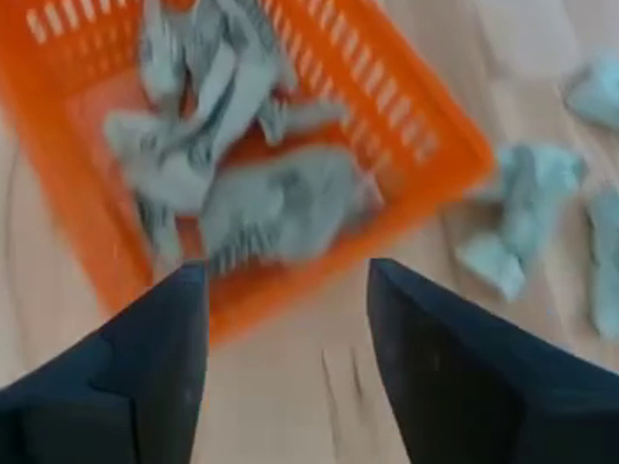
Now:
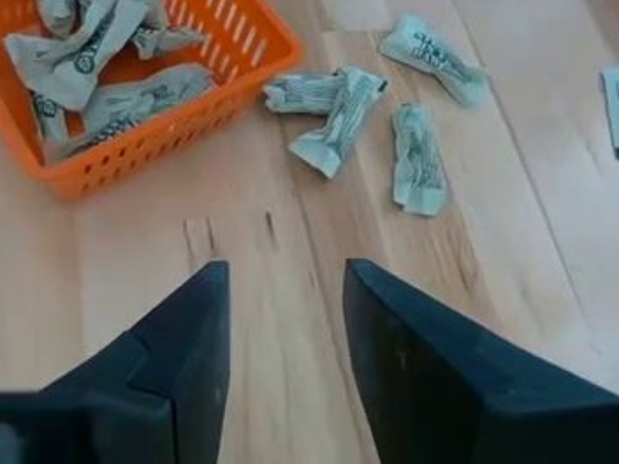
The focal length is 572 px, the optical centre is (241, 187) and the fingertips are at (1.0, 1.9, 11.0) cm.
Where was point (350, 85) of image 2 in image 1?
[539, 172]
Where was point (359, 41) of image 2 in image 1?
[540, 93]
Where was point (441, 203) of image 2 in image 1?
out of view
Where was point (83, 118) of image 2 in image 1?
[199, 226]
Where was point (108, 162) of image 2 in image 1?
[237, 294]
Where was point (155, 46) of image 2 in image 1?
[285, 126]
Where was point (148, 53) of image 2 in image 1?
[277, 136]
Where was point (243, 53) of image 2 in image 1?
[404, 144]
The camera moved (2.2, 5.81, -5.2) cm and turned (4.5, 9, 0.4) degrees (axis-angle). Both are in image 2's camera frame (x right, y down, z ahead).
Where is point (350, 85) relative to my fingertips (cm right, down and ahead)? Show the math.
In image 1: (539, 172)
Lens distortion: small
Without the rotation = (539, 172) rotated by (-4.5, -9, -0.4) degrees = (433, 215)
Disparity in y = 215 - 85 = 130 px
Pixels from centre = 215 - 187 = 28 px
Depth = (focal length * move down - pixels from centre * move ahead) / disparity = (572 * 5.81 - 28 * (-5.2)) / 130 = (3323.32 - (-145.6)) / 130 = 3468.92 / 130 = 26.7 cm
Right of the camera = (x - centre x) * depth / focal length = (350 - 241) * 26.7 / 572 = 5.1 cm
Down from the camera = (y - centre y) * depth / focal length = (85 - 187) * 26.7 / 572 = -4.8 cm
From the fingertips = (right, down, depth) - fingertips = (5.1, -4.8, 26.7) - (1.0, 1.9, 11.0) = (4.1, -6.7, 15.7) cm
Would closing now pinch that exact spot? no
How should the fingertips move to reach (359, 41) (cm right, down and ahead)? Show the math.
In image 1: (540, 93)
Lens distortion: small
Without the rotation = (540, 93) rotated by (-4.5, -9, -0.4) degrees = (431, 142)
Disparity in y = 142 - 41 = 101 px
Pixels from centre = 142 - 187 = -45 px
Depth = (focal length * move down - pixels from centre * move ahead) / disparity = (572 * 5.81 - (-45) * (-5.2)) / 101 = (3323.32 - 234) / 101 = 3089.32 / 101 = 30.6 cm
Right of the camera = (x - centre x) * depth / focal length = (359 - 241) * 30.6 / 572 = 6.3 cm
Down from the camera = (y - centre y) * depth / focal length = (41 - 187) * 30.6 / 572 = -7.8 cm
From the fingertips = (right, down, depth) - fingertips = (6.3, -7.8, 30.6) - (1.0, 1.9, 11.0) = (5.3, -9.7, 19.6) cm
Would closing now pinch that exact spot? no
